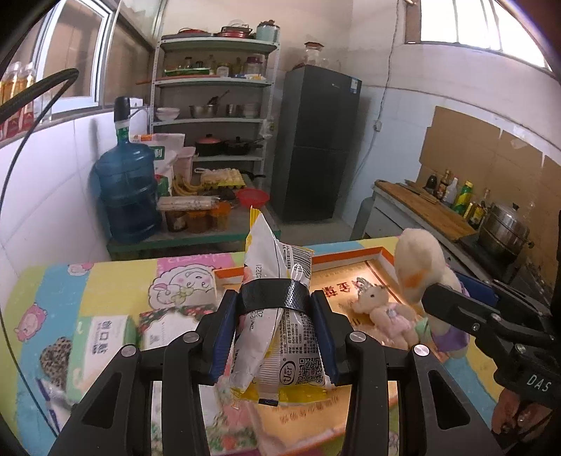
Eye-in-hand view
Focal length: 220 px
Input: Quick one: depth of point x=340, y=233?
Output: It's about 2.09 m away.
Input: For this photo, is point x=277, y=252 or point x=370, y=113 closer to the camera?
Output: Point x=277, y=252, I think.
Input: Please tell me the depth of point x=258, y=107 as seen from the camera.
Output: The depth is 1.81 m.
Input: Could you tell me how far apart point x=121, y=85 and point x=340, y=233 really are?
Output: Just about 2.34 m.
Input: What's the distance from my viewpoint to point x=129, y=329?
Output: It's roughly 0.15 m from the lens.
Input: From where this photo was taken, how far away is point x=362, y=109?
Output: It's roughly 1.74 m from the lens.
